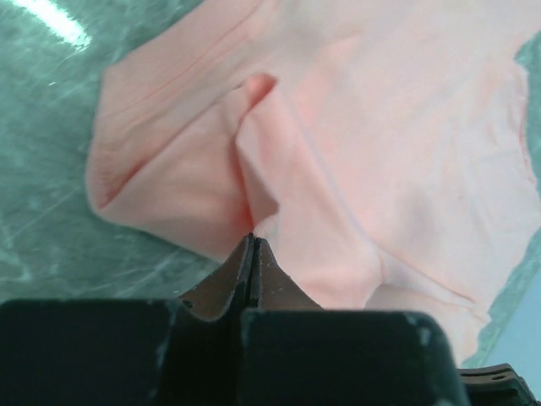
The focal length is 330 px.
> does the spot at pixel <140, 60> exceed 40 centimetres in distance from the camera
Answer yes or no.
no
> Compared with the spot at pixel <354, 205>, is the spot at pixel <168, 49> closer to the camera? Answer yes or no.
yes
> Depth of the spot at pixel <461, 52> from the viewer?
30.7 centimetres
